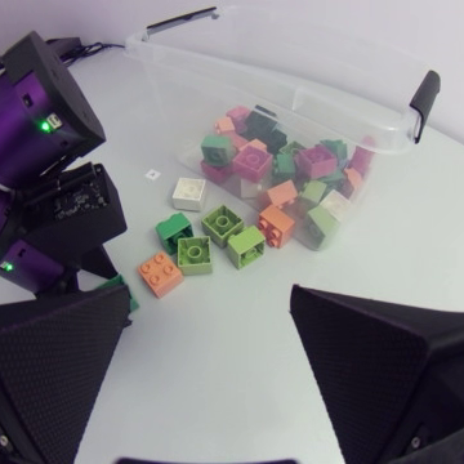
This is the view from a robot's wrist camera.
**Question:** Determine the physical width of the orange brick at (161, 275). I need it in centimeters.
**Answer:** roughly 3.0 centimeters

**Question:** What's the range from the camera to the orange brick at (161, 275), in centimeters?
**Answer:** roughly 26.8 centimeters

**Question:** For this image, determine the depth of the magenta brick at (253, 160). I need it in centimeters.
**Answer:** roughly 26.5 centimeters

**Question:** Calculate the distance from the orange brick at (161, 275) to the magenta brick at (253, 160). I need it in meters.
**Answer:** roughly 0.136 meters

